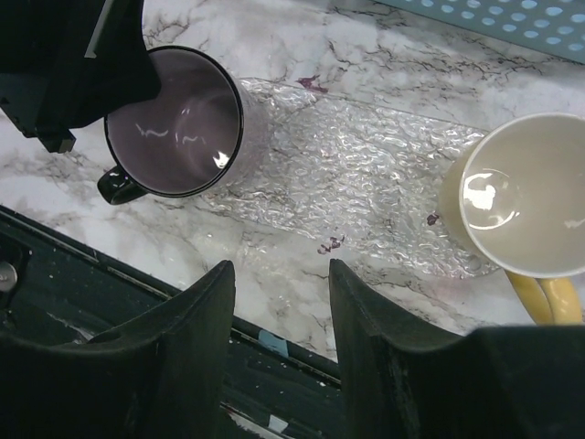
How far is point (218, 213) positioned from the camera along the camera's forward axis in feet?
1.036

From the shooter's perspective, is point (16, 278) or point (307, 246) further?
point (16, 278)

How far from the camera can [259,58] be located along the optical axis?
1.001 feet

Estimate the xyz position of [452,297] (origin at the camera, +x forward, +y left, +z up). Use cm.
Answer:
(28.1, -12.4, -6.0)

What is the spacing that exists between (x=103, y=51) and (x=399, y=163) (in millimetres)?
215

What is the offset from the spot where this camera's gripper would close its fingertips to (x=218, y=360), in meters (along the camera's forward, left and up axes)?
(-0.034, 0.019, -0.025)

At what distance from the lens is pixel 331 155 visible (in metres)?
0.295

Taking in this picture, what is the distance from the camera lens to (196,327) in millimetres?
91

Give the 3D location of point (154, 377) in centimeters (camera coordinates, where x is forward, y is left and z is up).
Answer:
(6.6, 2.6, -2.9)

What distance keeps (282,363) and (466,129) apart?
0.802 ft

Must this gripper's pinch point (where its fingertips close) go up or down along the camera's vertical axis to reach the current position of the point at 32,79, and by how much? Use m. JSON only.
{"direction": "up", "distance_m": 0.075}

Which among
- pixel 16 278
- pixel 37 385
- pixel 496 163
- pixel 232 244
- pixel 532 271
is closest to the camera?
pixel 37 385

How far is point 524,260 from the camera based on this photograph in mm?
190

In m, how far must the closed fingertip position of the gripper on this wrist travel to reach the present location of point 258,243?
0.163

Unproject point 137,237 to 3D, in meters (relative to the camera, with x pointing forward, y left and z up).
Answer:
(0.332, 0.147, -0.014)

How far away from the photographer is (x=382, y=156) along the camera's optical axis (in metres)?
0.288

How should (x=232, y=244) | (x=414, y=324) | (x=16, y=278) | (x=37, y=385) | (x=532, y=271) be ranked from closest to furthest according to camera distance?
(x=37, y=385) < (x=414, y=324) < (x=532, y=271) < (x=232, y=244) < (x=16, y=278)

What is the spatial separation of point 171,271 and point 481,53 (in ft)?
1.031

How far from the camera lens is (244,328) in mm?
317

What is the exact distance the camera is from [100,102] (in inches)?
7.63

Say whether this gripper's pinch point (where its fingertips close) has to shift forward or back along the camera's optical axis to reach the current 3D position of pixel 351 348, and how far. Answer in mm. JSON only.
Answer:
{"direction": "back", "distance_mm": 59}

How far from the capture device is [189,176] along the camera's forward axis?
0.272m

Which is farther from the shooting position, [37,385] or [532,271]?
[532,271]

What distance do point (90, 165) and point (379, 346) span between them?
355mm

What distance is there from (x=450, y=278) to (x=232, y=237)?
183mm

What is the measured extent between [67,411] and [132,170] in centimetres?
20.3

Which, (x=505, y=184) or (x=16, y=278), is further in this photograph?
(x=16, y=278)
